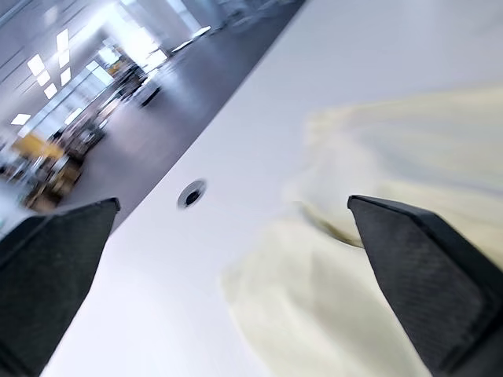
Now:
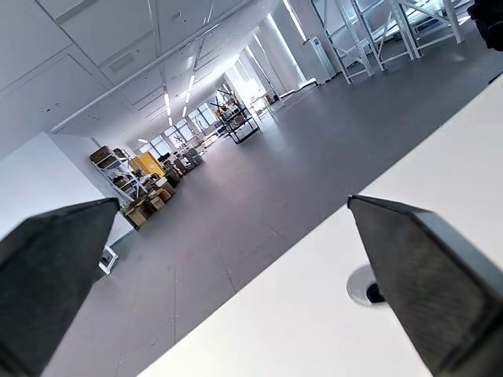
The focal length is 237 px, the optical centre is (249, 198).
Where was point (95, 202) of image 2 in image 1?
on the gripper
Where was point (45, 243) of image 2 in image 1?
on the gripper
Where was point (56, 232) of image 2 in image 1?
on the gripper
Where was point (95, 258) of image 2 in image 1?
on the gripper
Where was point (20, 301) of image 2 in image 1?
on the gripper
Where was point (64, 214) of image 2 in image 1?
on the gripper
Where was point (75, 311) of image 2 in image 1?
on the gripper
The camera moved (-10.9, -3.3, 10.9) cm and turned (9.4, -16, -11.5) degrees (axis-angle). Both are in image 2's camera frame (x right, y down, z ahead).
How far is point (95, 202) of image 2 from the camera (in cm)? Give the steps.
Match in image 1: it moves with the camera, so can't triangulate
Estimated depth ~ 8.0 cm
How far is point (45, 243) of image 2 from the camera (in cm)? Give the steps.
Match in image 1: it moves with the camera, so can't triangulate
Estimated depth ~ 5.7 cm
